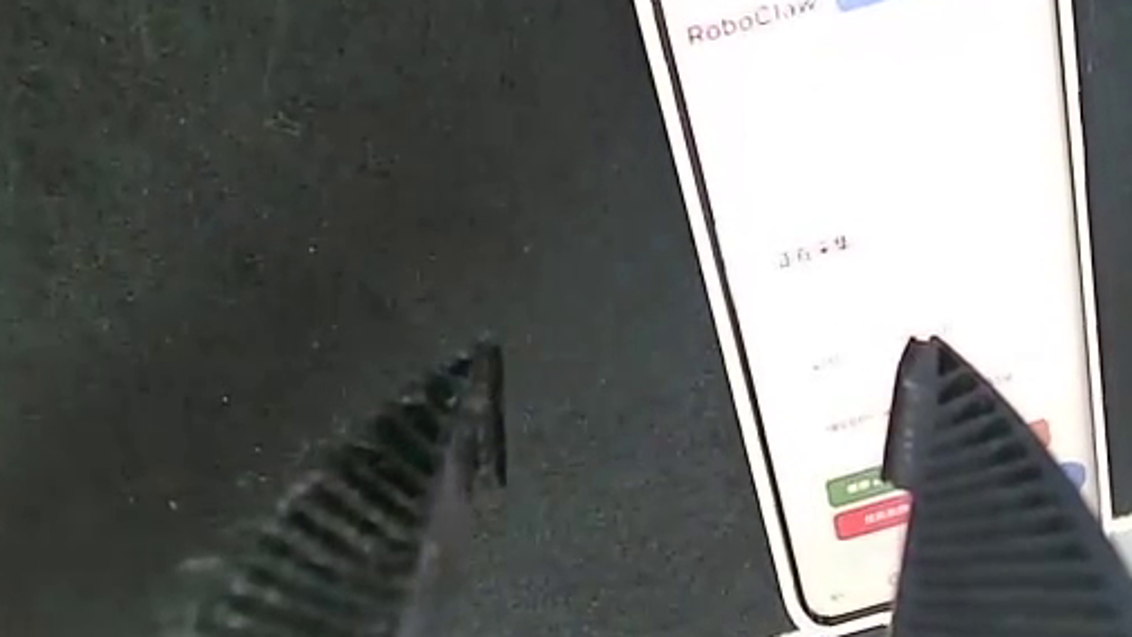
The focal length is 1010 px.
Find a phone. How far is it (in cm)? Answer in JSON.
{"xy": [884, 207], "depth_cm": 19.0}
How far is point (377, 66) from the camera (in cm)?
17.8
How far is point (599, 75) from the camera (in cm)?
18.1
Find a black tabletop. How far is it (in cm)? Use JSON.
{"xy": [236, 54], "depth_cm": 17.6}
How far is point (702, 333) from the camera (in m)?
0.202
